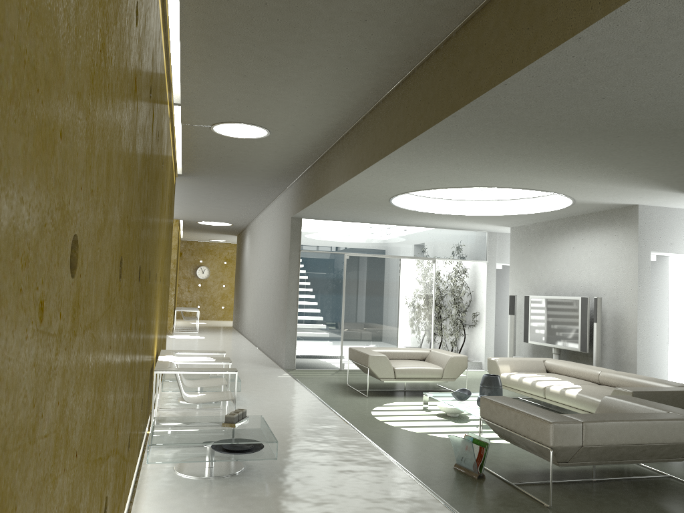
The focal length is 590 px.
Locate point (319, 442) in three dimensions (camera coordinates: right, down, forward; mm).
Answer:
(-207, 1722, 5482)

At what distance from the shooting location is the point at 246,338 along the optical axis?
16.6 m

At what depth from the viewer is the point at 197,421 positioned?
4805 millimetres

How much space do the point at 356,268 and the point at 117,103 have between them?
29.6 ft

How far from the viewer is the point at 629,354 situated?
7.77 metres

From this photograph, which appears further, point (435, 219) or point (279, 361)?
point (279, 361)

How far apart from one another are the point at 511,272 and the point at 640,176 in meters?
4.73

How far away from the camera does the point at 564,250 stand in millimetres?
9214

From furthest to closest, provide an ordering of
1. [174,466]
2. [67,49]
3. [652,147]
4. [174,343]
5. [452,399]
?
[174,343], [452,399], [652,147], [174,466], [67,49]

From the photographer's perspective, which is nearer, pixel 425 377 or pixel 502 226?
pixel 425 377

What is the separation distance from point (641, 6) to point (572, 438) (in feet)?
9.06

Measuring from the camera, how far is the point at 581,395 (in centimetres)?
632

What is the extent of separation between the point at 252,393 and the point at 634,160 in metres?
5.33

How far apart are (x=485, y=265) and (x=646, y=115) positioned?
7656 millimetres

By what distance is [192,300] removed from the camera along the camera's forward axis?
24.7 m

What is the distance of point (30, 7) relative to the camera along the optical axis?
85cm

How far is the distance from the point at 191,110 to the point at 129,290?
4.19 meters

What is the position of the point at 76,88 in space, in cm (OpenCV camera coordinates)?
(-55, -35, 122)

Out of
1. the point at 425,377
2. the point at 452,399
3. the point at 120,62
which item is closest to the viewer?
the point at 120,62

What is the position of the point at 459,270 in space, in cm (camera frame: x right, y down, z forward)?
(238, 29, 1197)

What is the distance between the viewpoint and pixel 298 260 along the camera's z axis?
34.8 ft

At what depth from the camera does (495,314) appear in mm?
11760
